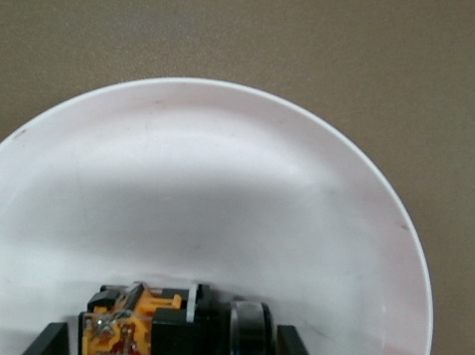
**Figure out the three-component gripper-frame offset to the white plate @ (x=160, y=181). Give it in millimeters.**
left 5 mm, then up 67 mm, then back 8 mm

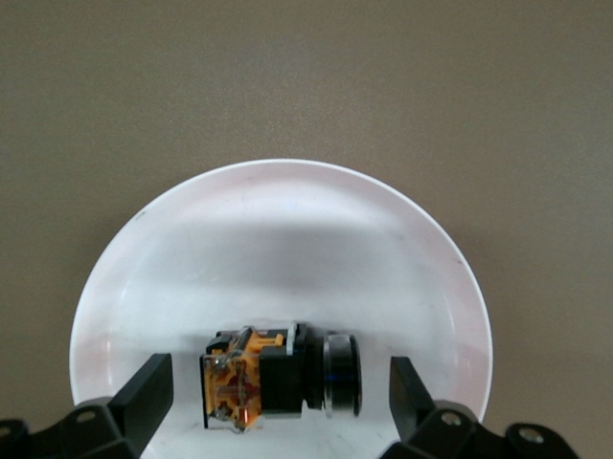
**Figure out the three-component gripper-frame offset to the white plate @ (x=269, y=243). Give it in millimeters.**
left 7 mm, then up 53 mm, then forward 16 mm

